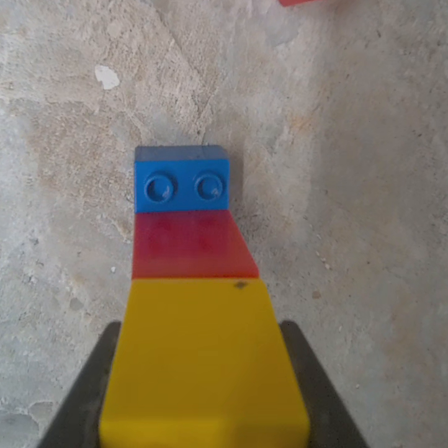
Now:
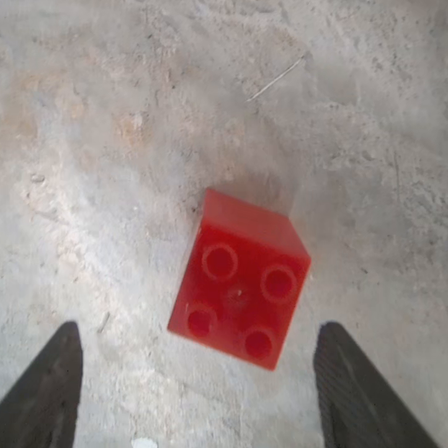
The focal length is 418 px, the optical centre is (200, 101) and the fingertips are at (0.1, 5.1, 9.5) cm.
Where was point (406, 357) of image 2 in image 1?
[368, 125]
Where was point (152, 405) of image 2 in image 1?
[135, 42]
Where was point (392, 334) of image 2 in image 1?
[368, 99]
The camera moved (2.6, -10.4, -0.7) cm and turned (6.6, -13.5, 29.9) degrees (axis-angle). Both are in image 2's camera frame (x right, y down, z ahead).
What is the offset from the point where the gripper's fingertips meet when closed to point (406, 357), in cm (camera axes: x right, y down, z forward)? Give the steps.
Match in image 1: (368, 125)
Lens distortion: small
With the camera's turn undone = (368, 125) rotated by (-6.6, 13.5, -29.9) degrees = (493, 51)
Parallax in y = 51 - 357 = -306 px
Pixels from centre = 51 - 101 = -50 px
Depth = (focal length * move down - pixels from centre * move ahead) / parallax = (418 * (-10.4) - (-50) * (-0.7)) / (-306) = (-4347.2 - 35) / (-306) = -4382.2 / (-306) = 14.3 cm
Right of the camera ~ 7.1 cm
Down from the camera ~ 8.2 cm
From the fingertips = (right, down, depth) - fingertips = (7.1, 8.2, 14.3) - (0.1, 5.1, 9.5) = (7.0, 3.1, 4.8) cm
Would the fingertips close on that exact spot? no
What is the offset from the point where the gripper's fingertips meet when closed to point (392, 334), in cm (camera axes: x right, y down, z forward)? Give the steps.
Match in image 1: (368, 99)
Lens distortion: small
With the camera's turn undone = (368, 99) rotated by (-6.6, 13.5, -29.9) degrees = (476, 27)
Parallax in y = 27 - 334 = -307 px
Pixels from centre = 27 - 101 = -74 px
Depth = (focal length * move down - pixels from centre * move ahead) / parallax = (418 * (-10.4) - (-74) * (-0.7)) / (-307) = (-4347.2 - 51.8) / (-307) = -4399 / (-307) = 14.3 cm
Right of the camera ~ 6.6 cm
Down from the camera ~ 7.4 cm
From the fingertips = (right, down, depth) - fingertips = (6.6, 7.4, 14.3) - (0.1, 5.1, 9.5) = (6.5, 2.3, 4.8) cm
Would the fingertips close on that exact spot? no
